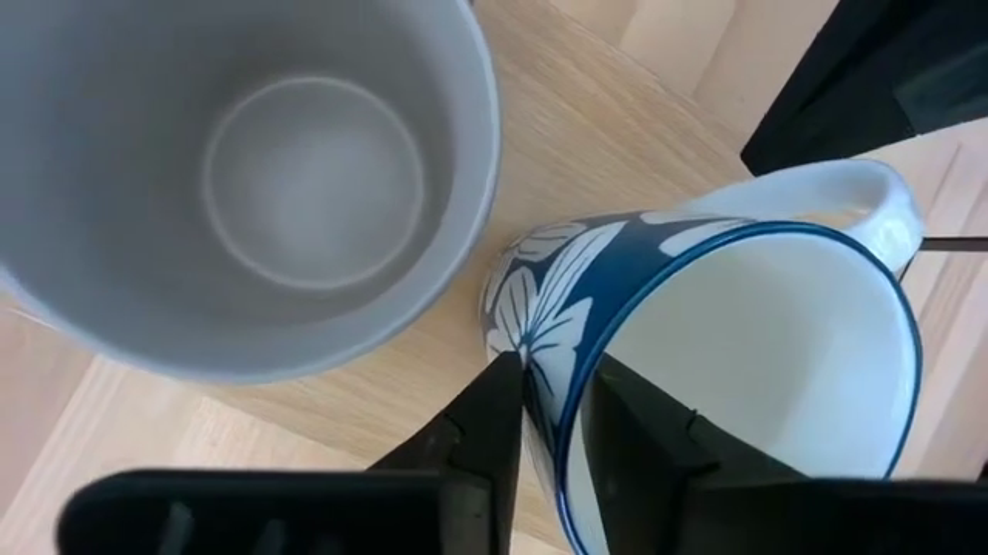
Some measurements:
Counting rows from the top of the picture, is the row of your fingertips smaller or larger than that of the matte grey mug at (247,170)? larger
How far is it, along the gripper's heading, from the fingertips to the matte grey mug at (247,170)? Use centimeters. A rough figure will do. ~9cm
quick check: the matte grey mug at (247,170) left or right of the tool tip left
